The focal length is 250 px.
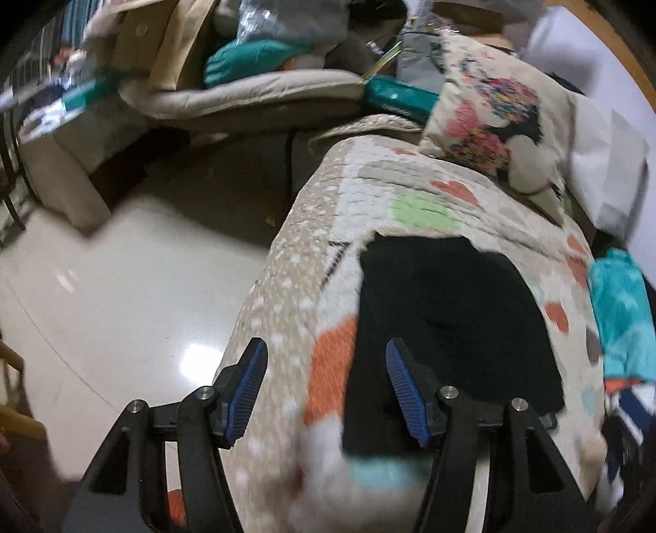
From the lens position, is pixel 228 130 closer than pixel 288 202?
Yes

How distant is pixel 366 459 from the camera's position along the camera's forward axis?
0.137 meters

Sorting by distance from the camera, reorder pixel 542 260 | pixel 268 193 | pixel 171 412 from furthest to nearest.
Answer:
pixel 268 193, pixel 542 260, pixel 171 412

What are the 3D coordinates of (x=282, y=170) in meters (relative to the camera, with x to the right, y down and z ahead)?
(-0.182, -0.430, 0.951)

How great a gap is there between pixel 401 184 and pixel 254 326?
273mm

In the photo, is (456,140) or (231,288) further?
(231,288)

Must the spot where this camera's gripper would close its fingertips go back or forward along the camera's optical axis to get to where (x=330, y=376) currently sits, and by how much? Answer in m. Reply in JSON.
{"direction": "forward", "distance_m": 0.046}

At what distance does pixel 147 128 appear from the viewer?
68.8 cm

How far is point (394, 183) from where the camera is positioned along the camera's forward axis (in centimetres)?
33.6

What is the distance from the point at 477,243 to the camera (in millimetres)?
291

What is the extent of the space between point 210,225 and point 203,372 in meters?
0.450

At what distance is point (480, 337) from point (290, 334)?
14.7 centimetres

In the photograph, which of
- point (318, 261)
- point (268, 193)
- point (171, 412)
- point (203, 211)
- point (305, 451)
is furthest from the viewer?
point (268, 193)

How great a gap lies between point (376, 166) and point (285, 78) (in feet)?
0.882

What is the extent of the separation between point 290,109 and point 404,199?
0.971ft

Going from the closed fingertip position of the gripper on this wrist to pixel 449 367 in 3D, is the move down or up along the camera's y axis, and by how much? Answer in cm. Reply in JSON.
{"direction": "down", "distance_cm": 1.9}

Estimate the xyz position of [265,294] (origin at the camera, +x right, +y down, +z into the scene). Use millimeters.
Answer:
(-62, 19, 249)

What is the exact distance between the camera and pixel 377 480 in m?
0.127

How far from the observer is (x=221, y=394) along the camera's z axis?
0.072m

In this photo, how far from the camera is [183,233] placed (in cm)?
67.6

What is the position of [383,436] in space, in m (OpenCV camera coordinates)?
(0.033, 0.095, 0.124)

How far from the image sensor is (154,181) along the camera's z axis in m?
0.812

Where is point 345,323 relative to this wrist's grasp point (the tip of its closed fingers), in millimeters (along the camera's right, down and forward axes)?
(15, 4, 74)

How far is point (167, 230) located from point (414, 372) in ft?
2.689

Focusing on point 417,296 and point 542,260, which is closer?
point 417,296

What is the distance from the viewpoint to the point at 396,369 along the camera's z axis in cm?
9.4

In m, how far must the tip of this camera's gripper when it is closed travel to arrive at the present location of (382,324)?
0.044
